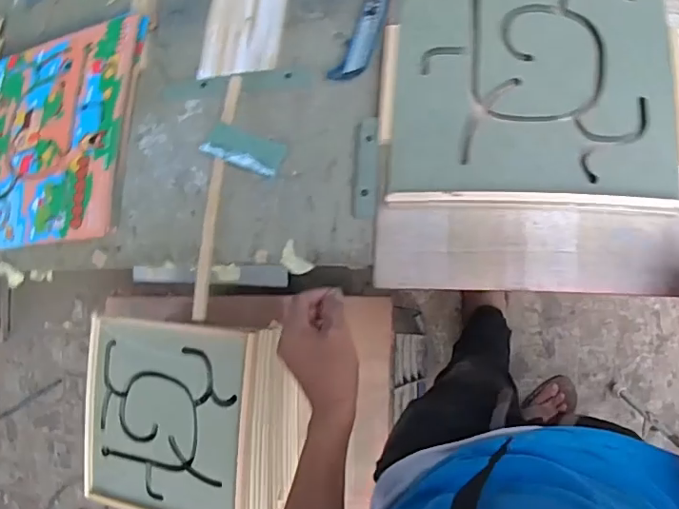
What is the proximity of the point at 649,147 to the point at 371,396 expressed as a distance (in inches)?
23.49

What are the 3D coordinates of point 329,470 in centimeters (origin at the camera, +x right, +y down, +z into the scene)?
(-1.2, 18.3, 47.9)

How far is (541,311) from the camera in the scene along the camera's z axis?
124.3cm

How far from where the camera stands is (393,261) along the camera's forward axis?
57.3 centimetres

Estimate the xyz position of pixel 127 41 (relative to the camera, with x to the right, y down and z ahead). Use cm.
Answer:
(-27.6, -27.4, 67.6)

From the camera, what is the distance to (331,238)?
2.021 feet

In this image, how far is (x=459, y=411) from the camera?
0.58 metres

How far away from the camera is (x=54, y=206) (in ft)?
2.23

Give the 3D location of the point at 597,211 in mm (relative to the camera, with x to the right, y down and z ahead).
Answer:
(250, -49, 540)

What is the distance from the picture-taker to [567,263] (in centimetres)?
55.3

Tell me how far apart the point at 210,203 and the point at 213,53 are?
18.4 centimetres

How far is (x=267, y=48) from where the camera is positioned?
2.141ft

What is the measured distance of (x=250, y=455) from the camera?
2.608ft

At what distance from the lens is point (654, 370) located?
1168mm

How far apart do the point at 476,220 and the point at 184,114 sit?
0.37 metres
